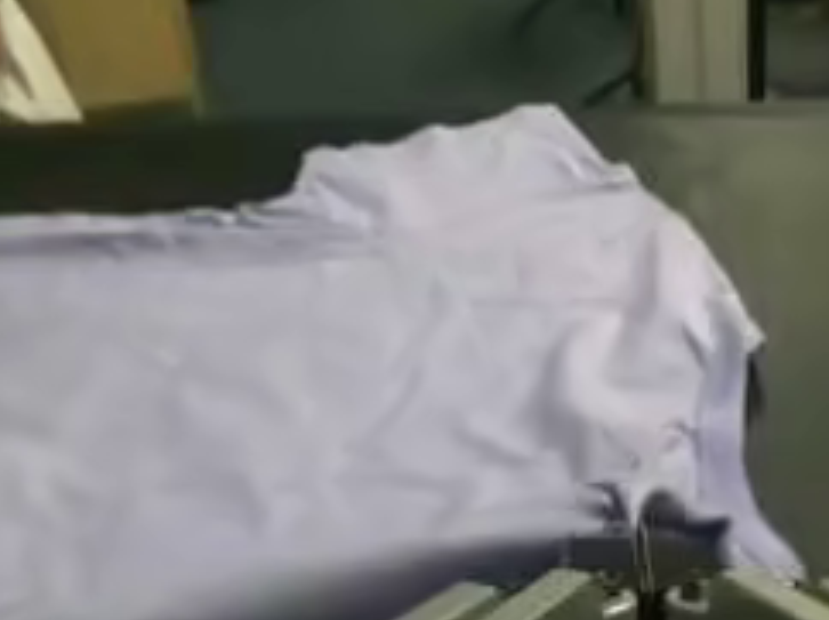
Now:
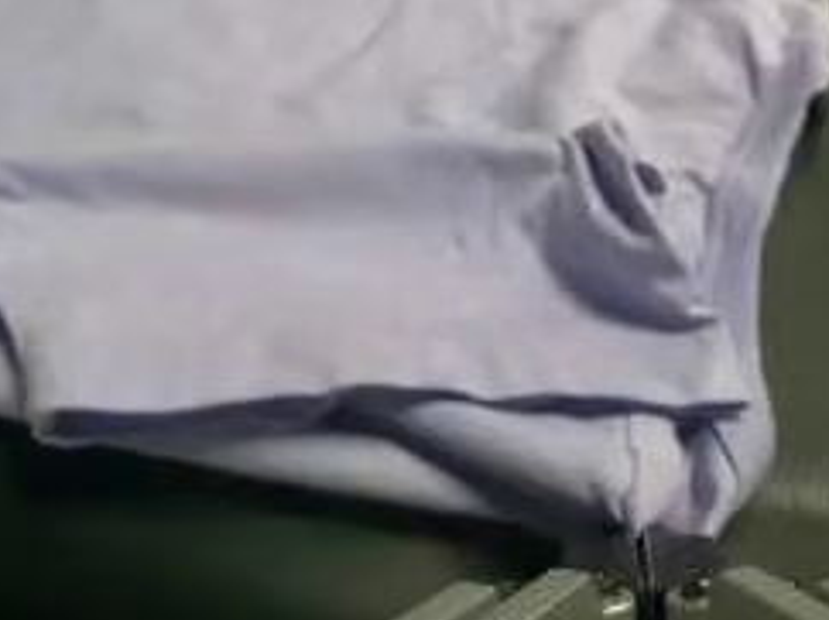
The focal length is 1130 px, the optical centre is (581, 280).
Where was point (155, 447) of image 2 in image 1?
out of view
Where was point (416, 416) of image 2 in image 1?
out of view
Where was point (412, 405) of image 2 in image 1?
out of view
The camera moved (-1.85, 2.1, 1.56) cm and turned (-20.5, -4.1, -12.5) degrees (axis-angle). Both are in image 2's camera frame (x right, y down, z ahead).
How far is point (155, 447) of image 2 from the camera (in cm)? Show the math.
Match in image 1: out of view, so can't triangulate
Estimated depth ≈ 25.4 cm
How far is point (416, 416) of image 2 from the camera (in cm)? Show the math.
Match in image 1: out of view, so can't triangulate
Estimated depth ≈ 24.8 cm
